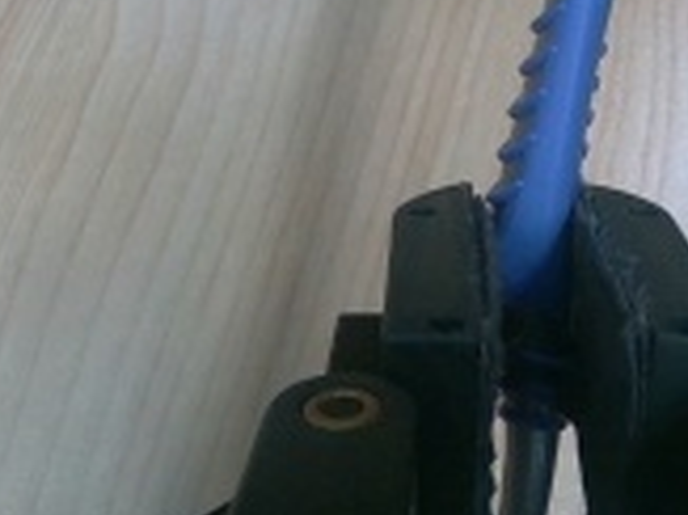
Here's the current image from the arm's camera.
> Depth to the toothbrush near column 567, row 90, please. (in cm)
It's roughly 9.2 centimetres from the lens.
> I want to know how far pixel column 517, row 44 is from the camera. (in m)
Roughly 0.191 metres.
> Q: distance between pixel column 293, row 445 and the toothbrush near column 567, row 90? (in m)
0.046 metres
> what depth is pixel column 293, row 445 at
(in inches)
Depth: 2.8 inches.
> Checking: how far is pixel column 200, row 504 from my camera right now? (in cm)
About 18.2 centimetres from the camera.
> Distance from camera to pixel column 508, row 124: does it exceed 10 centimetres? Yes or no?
Yes.
